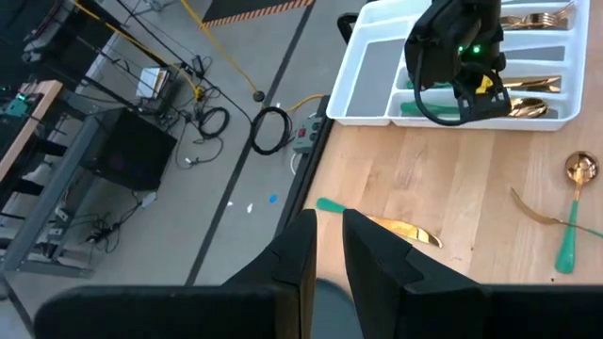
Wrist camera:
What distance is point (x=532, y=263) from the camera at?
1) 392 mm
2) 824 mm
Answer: 1) 392 mm
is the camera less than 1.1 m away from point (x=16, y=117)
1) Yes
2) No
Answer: 2) No
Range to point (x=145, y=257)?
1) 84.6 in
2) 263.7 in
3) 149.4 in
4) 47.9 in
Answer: 1) 84.6 in
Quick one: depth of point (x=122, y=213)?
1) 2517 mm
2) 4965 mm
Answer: 1) 2517 mm
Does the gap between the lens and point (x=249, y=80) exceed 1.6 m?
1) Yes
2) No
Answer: 1) Yes
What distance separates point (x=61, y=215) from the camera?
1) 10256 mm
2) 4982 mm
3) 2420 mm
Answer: 3) 2420 mm
